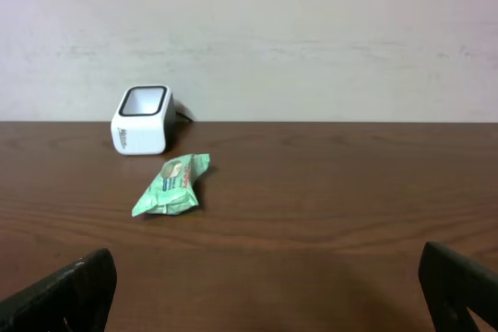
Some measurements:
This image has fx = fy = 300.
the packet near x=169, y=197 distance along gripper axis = 0.234 metres
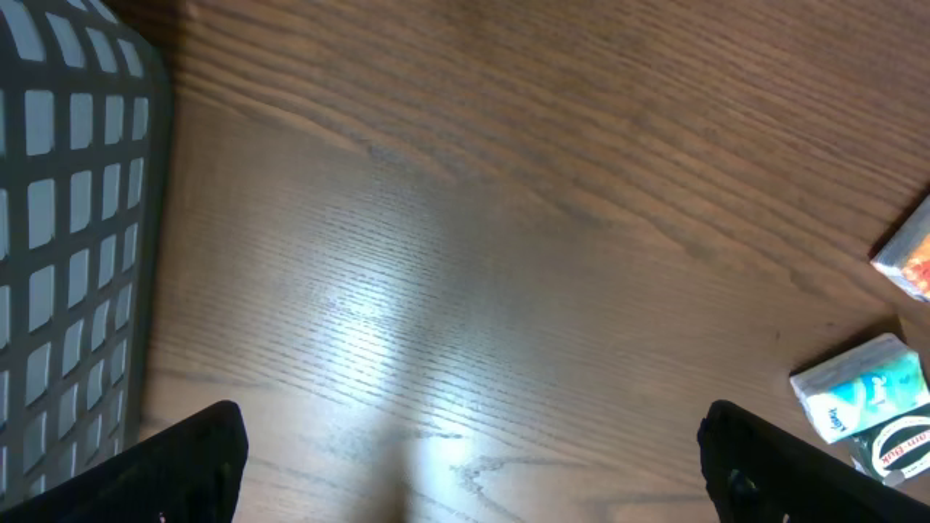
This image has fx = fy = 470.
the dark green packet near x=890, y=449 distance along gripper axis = 0.181 metres
